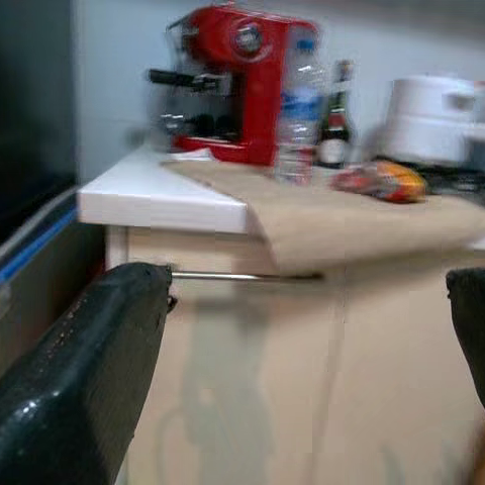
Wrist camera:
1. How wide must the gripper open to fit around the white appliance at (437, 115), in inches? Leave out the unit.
7.0
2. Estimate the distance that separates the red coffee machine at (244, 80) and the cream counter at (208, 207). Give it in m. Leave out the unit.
0.416
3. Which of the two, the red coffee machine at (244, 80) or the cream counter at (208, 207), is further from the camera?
red coffee machine
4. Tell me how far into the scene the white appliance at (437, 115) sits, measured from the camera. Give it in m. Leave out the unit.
0.875
